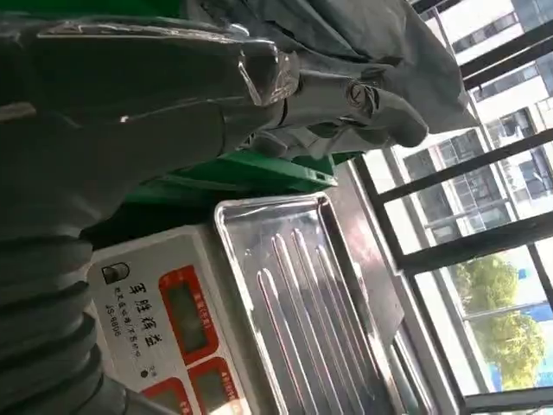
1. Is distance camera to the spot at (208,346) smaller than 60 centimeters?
yes
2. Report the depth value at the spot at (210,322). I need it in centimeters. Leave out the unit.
28.7
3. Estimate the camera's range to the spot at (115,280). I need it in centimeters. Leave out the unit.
27.3
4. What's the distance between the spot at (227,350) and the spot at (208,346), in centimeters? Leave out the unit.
1.5
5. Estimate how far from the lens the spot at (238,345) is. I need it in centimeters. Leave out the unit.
29.0
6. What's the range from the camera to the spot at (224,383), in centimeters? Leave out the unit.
27.9
